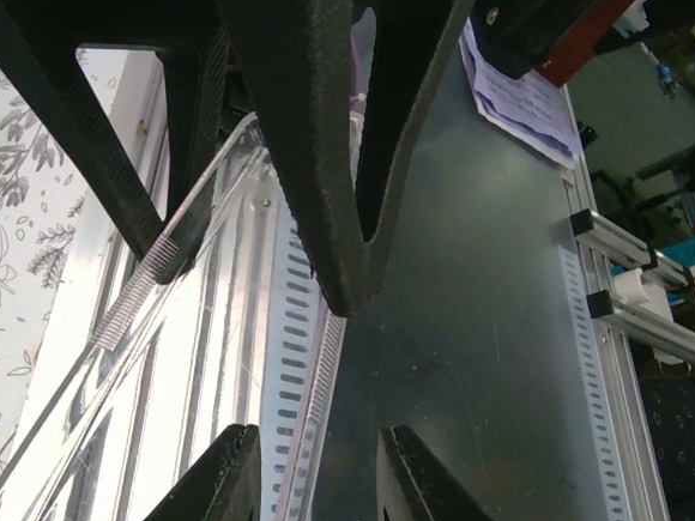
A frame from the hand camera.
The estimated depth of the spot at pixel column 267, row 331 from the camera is 34 centimeters.
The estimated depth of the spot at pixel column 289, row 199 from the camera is 9 centimeters.
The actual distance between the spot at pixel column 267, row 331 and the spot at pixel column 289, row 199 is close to 26 centimeters.
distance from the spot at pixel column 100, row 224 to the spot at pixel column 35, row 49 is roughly 21 centimeters
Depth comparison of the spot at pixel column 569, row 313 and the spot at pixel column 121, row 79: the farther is the spot at pixel column 569, row 313.
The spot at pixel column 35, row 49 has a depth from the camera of 10 centimeters.
